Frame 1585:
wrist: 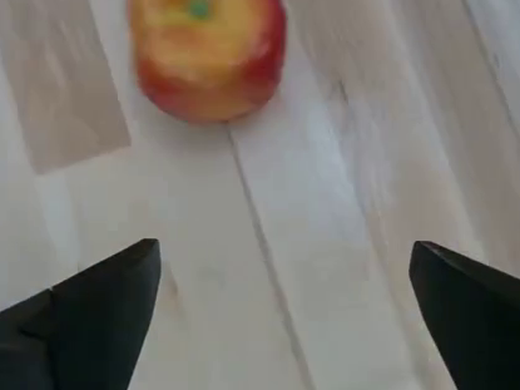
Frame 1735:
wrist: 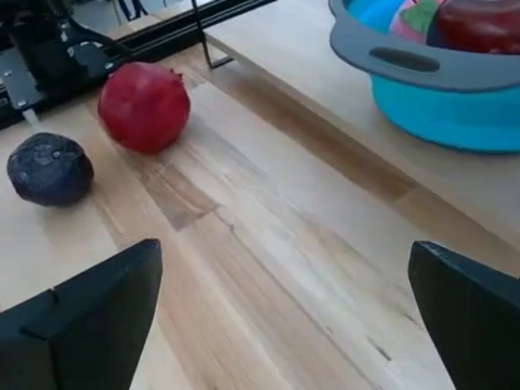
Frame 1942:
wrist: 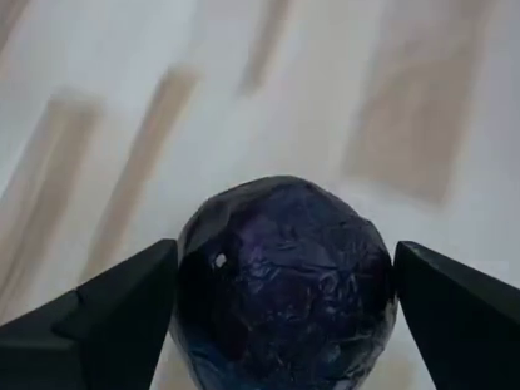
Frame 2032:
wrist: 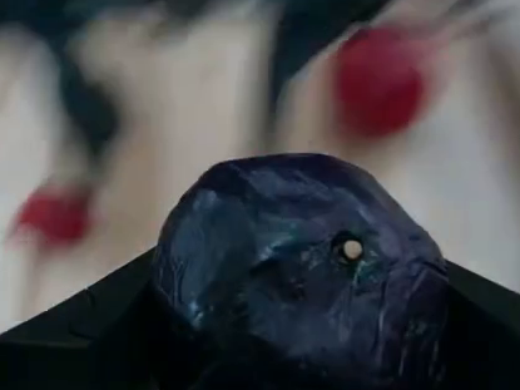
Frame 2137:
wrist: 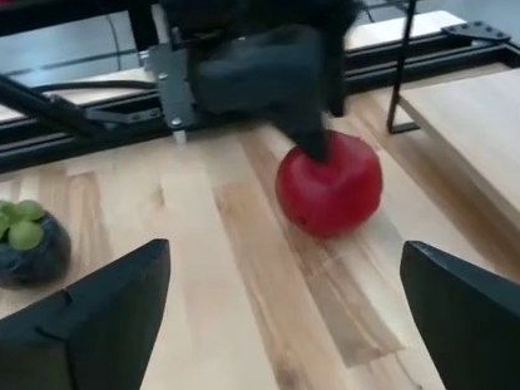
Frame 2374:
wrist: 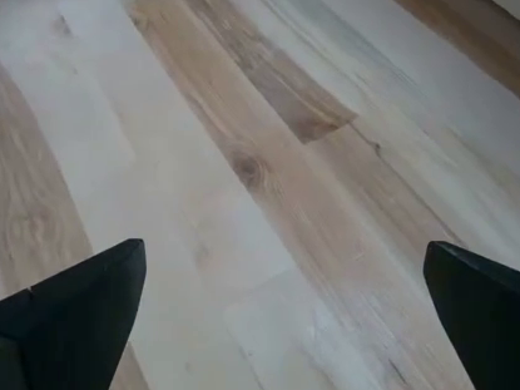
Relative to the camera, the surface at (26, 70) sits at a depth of 27.9 centimeters.
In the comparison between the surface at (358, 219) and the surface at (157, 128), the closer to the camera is the surface at (358, 219).
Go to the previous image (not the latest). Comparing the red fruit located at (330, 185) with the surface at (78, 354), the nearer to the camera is the surface at (78, 354).
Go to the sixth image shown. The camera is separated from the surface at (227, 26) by 29.3 centimeters.
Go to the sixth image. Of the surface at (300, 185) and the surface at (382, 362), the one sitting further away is the surface at (300, 185).
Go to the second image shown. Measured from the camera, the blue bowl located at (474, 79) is 16.9 centimeters away.
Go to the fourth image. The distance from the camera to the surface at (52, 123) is 35.9 centimeters.
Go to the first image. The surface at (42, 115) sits 17.7 centimeters from the camera.
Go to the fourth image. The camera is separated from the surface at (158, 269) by 7.8 centimeters.
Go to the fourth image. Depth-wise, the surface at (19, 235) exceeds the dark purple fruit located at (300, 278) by 24.1 centimeters.
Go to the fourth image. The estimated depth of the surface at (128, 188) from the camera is 31.9 centimeters.
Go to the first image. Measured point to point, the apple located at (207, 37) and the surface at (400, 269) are 12.2 centimeters apart.
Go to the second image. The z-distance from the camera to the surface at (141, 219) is 32.2 centimeters.
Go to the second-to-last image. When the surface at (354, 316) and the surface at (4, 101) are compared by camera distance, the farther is the surface at (4, 101).
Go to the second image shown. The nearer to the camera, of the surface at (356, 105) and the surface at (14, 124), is the surface at (356, 105).
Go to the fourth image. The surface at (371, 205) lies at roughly 7.4 centimeters from the camera.
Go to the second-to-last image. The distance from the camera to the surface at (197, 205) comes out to 35.8 centimeters.
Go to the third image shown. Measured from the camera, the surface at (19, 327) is 6.0 centimeters away.
